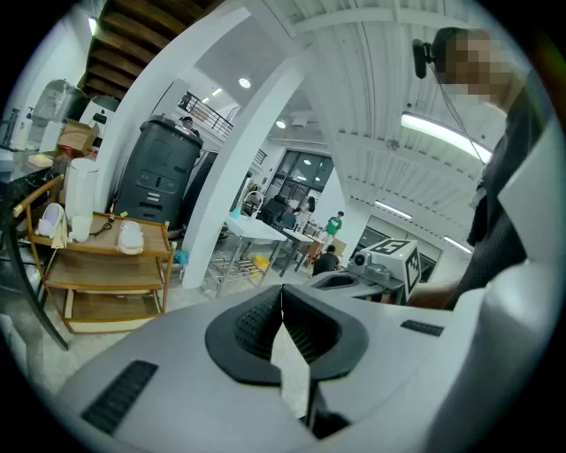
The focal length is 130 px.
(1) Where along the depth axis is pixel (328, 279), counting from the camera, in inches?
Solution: 7.0
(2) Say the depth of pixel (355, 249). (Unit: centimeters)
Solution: 481.1
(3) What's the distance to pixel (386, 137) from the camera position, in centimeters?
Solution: 162.0
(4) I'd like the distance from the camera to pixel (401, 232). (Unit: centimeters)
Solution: 420.3
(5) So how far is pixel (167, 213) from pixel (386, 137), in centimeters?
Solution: 313.0
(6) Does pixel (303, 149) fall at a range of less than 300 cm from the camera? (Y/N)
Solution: N.
